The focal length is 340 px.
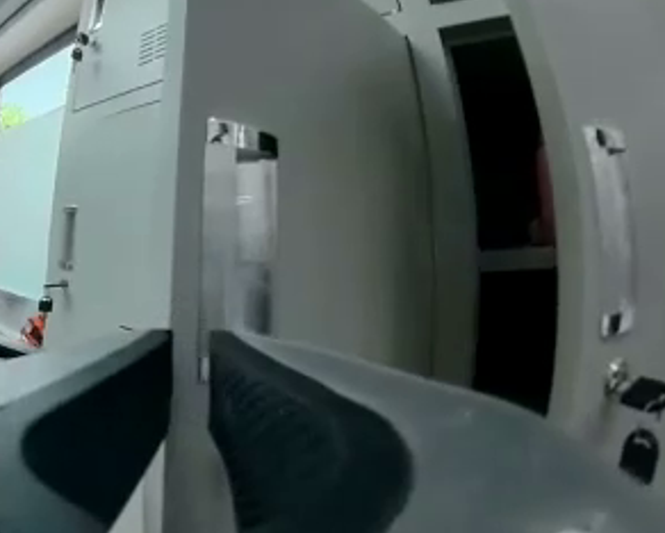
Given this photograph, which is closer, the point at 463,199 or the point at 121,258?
the point at 463,199

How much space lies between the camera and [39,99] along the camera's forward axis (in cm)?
162.9

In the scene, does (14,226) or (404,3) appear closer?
(404,3)

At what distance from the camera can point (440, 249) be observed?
32.0 cm

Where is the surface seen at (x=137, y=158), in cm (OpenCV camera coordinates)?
(-25.9, -13.9, 39.9)

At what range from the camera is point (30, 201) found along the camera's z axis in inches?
63.56

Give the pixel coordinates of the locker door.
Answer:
(308, 144)

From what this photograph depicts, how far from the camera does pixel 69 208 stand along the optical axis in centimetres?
44.3

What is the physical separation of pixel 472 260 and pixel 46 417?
31.6 cm

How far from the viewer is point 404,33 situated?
0.306 metres

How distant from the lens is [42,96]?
1.618 meters

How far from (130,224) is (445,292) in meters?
0.375

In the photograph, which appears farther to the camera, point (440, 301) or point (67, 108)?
point (67, 108)

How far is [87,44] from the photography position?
1.382 feet

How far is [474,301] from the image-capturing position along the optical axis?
1.052 ft

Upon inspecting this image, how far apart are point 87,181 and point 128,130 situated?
0.115 metres

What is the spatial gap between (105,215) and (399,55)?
42.9cm

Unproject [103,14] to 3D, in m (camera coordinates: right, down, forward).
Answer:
(-0.391, -0.452, 0.413)
